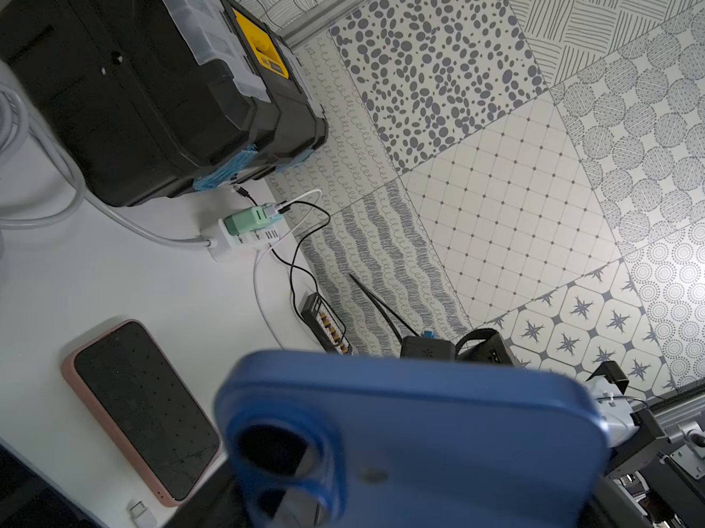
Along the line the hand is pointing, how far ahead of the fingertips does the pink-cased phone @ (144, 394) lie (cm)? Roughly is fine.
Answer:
16 cm
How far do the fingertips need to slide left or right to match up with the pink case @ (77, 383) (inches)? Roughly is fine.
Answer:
left by 10 in
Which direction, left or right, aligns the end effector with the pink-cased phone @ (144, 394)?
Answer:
left
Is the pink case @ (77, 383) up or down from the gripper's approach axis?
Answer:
down
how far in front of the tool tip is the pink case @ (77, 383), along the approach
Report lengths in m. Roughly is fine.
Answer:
0.13 m
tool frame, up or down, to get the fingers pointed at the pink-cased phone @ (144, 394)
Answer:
down
